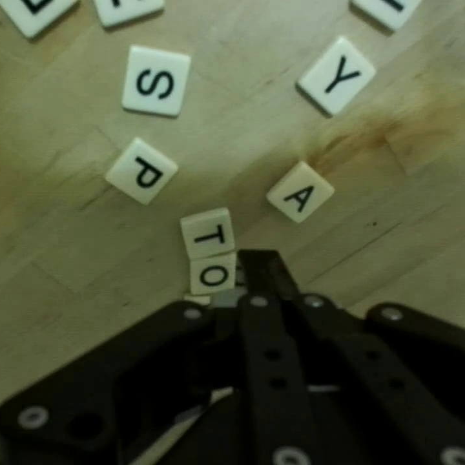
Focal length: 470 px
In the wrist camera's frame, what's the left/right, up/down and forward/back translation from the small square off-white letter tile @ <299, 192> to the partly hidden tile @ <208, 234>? Left: 3.3 centimetres / down: 1.5 centimetres / forward: 0.9 centimetres.
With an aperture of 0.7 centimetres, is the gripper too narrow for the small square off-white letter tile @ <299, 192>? Yep.
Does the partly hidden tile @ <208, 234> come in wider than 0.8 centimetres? Yep.
